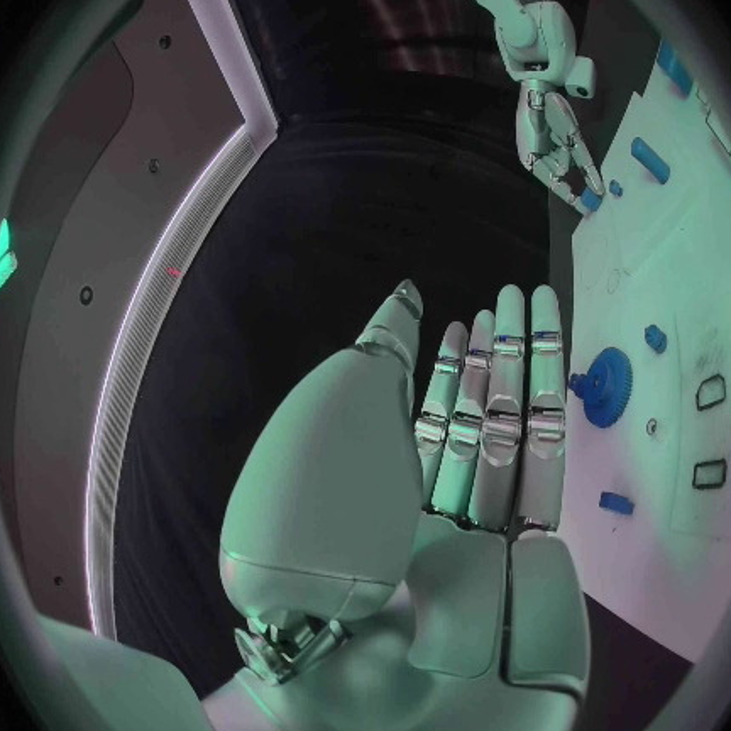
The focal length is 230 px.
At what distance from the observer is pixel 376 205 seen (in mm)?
805

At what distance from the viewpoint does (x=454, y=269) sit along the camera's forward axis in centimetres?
66.2

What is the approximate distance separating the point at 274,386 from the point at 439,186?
836 millimetres

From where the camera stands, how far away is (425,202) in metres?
0.76

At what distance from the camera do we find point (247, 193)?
104.4 centimetres

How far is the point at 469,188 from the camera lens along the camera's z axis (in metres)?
0.74

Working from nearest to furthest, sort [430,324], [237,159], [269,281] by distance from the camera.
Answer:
[430,324] < [269,281] < [237,159]

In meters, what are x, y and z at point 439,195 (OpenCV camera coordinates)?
(0.271, -0.524, 0.760)

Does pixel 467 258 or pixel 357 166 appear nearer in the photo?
pixel 467 258

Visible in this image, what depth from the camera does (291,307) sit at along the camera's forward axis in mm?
749

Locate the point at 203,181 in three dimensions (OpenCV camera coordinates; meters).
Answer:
(-0.890, -0.795, 0.928)

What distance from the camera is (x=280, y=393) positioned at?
0.67 m

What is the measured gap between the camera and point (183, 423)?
717mm

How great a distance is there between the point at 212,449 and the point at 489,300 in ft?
3.19

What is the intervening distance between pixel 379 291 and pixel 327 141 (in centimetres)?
92.6

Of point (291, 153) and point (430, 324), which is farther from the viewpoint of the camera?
point (291, 153)

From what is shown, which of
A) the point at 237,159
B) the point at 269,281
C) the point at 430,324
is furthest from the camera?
the point at 237,159

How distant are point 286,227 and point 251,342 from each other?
42.2 cm

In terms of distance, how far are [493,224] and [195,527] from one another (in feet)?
4.45

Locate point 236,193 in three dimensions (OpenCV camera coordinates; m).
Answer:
(-0.758, -0.791, 1.080)

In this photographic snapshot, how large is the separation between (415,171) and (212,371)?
40.00 inches

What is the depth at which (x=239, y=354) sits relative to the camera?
2.434 ft

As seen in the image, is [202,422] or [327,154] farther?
[327,154]
